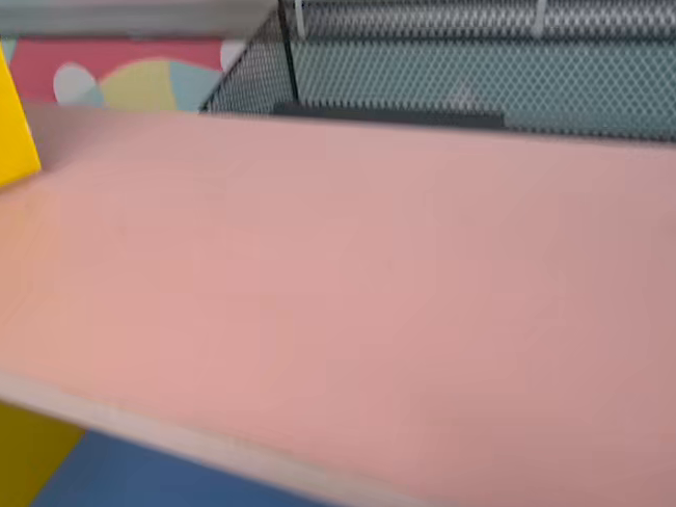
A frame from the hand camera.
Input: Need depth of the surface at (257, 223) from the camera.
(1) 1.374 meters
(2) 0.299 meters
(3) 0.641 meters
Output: (2) 0.299 meters
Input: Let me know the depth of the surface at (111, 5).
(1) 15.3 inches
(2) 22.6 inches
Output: (2) 22.6 inches
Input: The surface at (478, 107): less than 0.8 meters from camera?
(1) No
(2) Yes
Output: (2) Yes
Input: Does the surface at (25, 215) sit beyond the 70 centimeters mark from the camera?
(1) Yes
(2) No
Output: (2) No
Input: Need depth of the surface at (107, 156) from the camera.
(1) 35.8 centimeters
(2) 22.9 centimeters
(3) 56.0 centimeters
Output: (1) 35.8 centimeters
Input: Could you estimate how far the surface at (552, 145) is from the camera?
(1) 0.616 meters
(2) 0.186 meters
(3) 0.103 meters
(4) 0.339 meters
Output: (4) 0.339 meters
